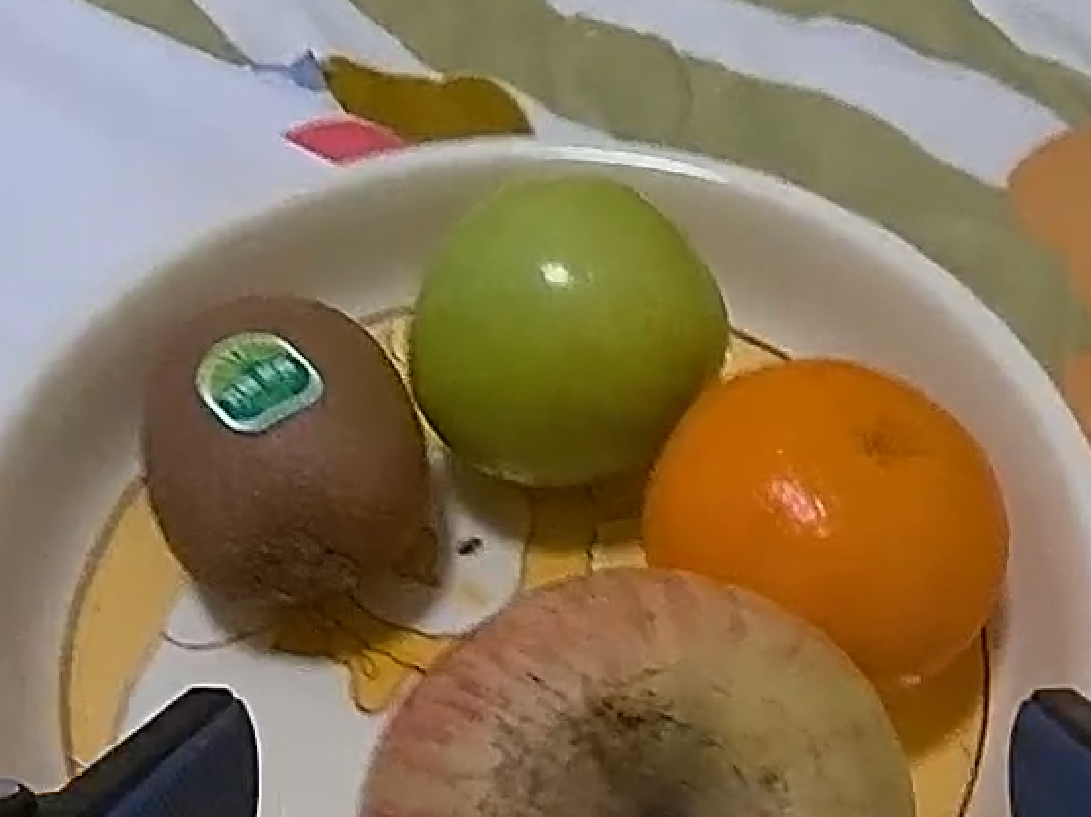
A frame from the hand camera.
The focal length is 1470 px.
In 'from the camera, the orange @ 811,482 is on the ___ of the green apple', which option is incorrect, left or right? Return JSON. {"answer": "left"}
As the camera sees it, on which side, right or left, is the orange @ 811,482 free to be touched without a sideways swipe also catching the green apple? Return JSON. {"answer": "right"}
